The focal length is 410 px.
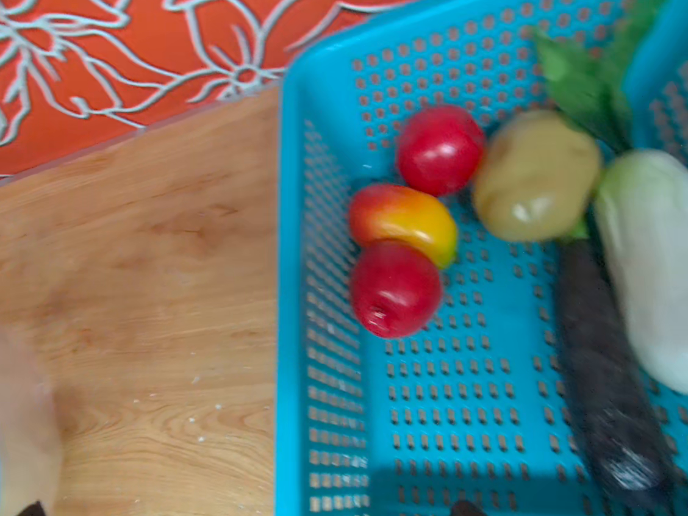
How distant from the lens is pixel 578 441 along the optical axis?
0.254 metres

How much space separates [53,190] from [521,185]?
0.529 meters

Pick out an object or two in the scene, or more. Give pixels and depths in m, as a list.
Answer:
- basket [311,289]: 0.256 m

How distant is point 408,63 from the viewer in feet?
1.066

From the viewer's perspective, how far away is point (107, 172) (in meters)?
0.473

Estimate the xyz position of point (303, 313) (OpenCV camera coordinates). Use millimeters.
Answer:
(-25, 30, 238)

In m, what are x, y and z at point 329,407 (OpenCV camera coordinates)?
(-0.011, 0.083, 0.243)

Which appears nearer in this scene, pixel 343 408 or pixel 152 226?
pixel 343 408

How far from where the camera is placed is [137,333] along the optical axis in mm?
371

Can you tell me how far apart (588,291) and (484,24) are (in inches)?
6.87

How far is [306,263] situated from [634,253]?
0.184 m

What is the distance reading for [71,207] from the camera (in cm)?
46.4

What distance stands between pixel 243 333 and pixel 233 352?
0.017 meters

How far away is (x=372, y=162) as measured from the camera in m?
0.383

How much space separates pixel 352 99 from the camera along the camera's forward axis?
0.341 metres

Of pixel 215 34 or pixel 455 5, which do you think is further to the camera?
pixel 215 34

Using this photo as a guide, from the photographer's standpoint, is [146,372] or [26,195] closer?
[146,372]

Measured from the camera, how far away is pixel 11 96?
444mm
